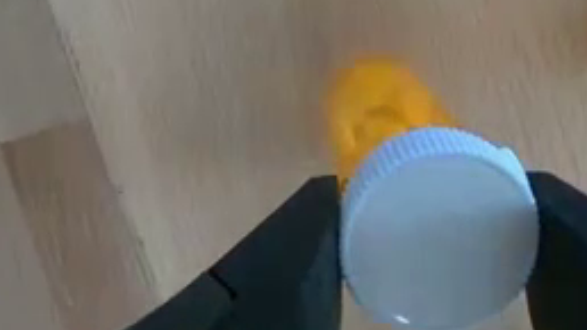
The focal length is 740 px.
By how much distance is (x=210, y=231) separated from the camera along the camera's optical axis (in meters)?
0.165

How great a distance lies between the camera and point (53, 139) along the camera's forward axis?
1.007 feet

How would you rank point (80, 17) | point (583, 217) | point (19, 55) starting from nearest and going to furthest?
point (583, 217)
point (80, 17)
point (19, 55)

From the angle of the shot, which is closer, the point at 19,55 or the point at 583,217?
the point at 583,217

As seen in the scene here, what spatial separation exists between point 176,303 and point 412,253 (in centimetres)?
3.5

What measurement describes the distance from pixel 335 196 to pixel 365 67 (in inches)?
2.54

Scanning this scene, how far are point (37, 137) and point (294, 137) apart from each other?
177mm

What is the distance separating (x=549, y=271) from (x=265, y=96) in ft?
0.278

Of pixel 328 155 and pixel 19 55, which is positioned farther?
pixel 19 55

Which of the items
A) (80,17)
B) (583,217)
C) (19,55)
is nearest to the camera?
(583,217)

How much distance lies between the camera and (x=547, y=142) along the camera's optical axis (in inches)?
6.58

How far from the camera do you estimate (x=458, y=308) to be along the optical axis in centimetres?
9.6

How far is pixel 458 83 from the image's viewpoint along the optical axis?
163 mm

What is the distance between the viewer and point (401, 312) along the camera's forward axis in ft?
0.316

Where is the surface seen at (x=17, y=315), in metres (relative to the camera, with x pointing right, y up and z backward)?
(-0.111, -0.060, -0.321)

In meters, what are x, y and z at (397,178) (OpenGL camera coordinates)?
(0.013, -0.002, -0.092)

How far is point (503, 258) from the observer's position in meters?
0.094

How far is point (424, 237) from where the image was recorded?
0.307 feet

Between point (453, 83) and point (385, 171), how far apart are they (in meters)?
0.077

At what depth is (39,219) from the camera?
31.4cm

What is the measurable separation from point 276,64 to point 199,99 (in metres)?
0.018

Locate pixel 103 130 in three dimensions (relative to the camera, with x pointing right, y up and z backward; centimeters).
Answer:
(-3.9, 0.8, -16.0)
